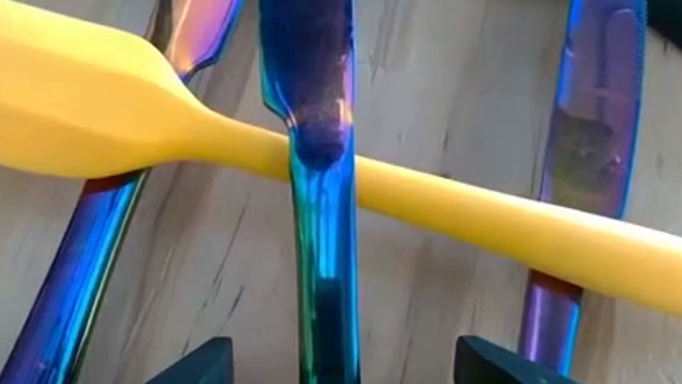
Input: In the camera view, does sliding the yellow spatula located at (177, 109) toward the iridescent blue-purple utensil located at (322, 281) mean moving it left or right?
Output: right
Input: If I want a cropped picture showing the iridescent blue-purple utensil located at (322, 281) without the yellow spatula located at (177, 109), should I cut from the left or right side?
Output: left
